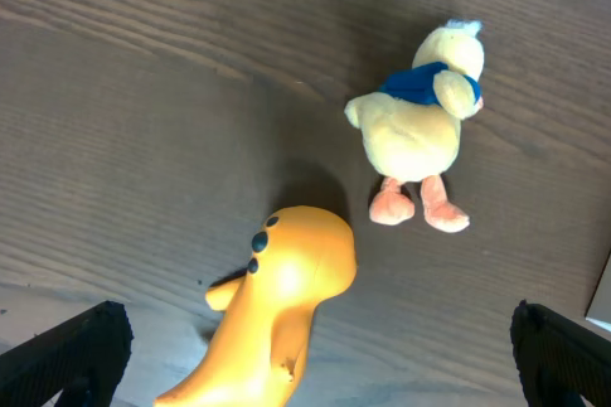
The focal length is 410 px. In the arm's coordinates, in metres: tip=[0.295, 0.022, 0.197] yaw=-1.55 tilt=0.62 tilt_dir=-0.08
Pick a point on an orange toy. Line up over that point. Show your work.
Orange toy: at (301, 269)
Going straight down, the gripper lands at: (296, 277)
Error right in the image ≈ 0.002 m
Error up in the image ≈ 0.005 m
Image right, in the arm's axes = (cos(yaw), sin(yaw)) = (cos(-1.55), sin(-1.55)) = (0.021, -1.000)
Image up, in the arm's axes = (-sin(yaw), cos(yaw)) = (1.000, 0.021)
Move = error right × image right + error up × image up = 0.002 × (0.021, -1.000) + 0.005 × (1.000, 0.021) = (0.005, -0.002) m
Goal = tip + move = (0.295, 0.022) + (0.005, -0.002) = (0.300, 0.020) m
Distance to move = √(0.005² + (-0.002)²) = 0.005 m
Lined up before the move (within 0.02 m)? 0.005 < 0.02, so yes
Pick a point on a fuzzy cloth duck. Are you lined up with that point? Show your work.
Fuzzy cloth duck: at (407, 116)
Going straight down, the gripper lands at: (296, 277)
Error right in the image ≈ 0.066 m
Error up in the image ≈ 0.099 m
Image right, in the arm's axes = (cos(yaw), sin(yaw)) = (cos(-1.55), sin(-1.55)) = (0.021, -1.000)
Image up, in the arm's axes = (-sin(yaw), cos(yaw)) = (1.000, 0.021)
Move = error right × image right + error up × image up = 0.066 × (0.021, -1.000) + 0.099 × (1.000, 0.021) = (0.100, -0.064) m
Goal = tip + move = (0.295, 0.022) + (0.100, -0.064) = (0.395, -0.042) m
Distance to move = √(0.100² + (-0.064)²) = 0.119 m
Lined up (within 0.02 m)? 0.119 ≥ 0.02, so no
